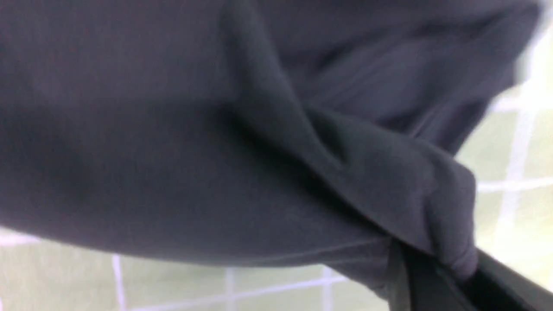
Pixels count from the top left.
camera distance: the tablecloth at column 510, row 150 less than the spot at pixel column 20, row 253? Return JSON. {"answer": false}
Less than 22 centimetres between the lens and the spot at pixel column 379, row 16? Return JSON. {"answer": true}
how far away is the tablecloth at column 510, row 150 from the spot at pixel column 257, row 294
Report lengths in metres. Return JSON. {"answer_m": 0.139}
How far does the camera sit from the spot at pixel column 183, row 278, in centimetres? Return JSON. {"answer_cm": 18.0}
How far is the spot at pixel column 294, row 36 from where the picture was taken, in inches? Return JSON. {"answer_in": 6.2}
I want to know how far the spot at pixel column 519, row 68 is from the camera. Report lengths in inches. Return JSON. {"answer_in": 6.9}
